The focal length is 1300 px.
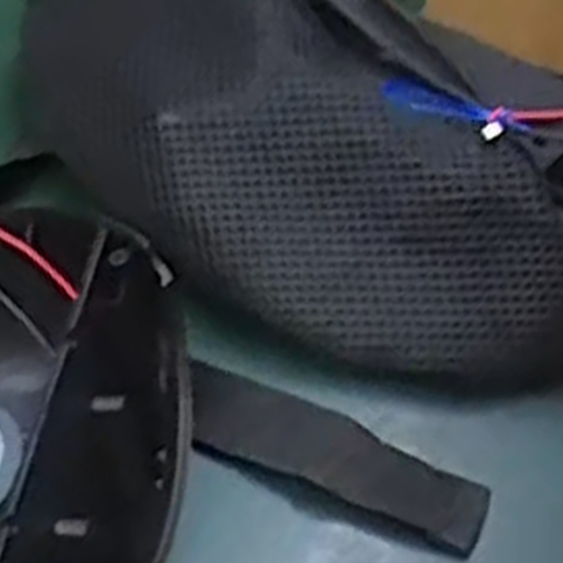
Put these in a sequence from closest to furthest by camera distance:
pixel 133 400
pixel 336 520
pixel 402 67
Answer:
pixel 133 400 → pixel 336 520 → pixel 402 67

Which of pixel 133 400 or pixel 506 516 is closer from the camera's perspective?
pixel 133 400

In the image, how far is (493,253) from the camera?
418mm

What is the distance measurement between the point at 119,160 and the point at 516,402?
15.4 cm

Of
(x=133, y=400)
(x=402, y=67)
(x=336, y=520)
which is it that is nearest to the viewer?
(x=133, y=400)

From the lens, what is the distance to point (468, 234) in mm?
418

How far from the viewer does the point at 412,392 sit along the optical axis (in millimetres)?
419

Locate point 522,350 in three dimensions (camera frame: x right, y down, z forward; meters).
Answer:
(0.077, 0.022, 0.421)

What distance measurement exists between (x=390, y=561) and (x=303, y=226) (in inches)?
4.45

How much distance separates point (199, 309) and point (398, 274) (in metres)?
0.067

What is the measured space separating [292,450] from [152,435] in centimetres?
5.7

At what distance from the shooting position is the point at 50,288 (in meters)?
0.355

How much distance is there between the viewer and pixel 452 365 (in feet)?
1.378

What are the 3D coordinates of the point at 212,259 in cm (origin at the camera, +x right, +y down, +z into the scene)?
(-2.3, -0.7, 42.9)

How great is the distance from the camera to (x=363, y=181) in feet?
1.393

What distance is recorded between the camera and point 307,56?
0.434 meters

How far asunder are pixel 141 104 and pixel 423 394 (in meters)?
0.134

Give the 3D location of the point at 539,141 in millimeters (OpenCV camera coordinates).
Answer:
(83, -45, 423)

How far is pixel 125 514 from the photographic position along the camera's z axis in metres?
0.341

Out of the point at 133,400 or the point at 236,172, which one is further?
the point at 236,172

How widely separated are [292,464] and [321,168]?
9.8cm

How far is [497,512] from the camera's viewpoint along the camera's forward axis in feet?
1.285
